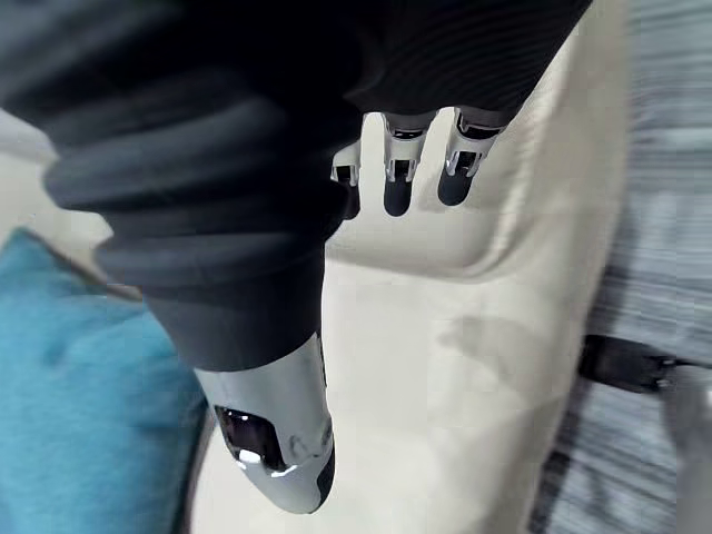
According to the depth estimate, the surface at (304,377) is 2.7 in from the camera.
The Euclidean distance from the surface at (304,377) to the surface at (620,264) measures 22.9 in.
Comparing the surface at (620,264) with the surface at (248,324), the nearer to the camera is the surface at (248,324).
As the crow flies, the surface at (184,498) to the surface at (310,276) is 16.2 in.
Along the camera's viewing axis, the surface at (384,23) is 1.9 in out.
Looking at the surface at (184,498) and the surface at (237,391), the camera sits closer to the surface at (237,391).
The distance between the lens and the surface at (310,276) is 2.5 in.
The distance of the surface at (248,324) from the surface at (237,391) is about 0.6 in.
